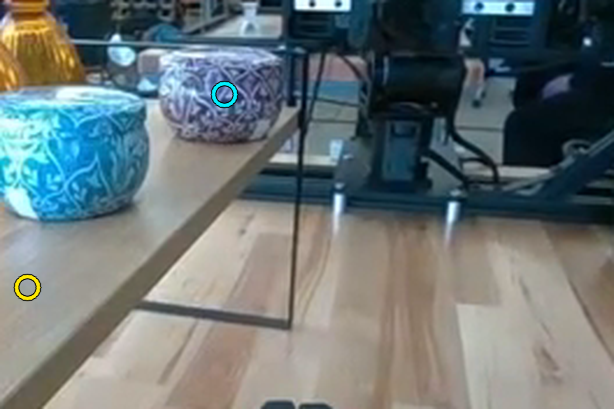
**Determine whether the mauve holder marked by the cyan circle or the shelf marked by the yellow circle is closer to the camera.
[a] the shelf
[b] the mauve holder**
a

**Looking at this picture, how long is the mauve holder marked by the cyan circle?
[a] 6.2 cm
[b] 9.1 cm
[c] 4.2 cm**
a

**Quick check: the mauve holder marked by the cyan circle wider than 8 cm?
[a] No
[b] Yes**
a

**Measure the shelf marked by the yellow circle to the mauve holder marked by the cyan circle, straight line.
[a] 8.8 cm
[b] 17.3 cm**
b

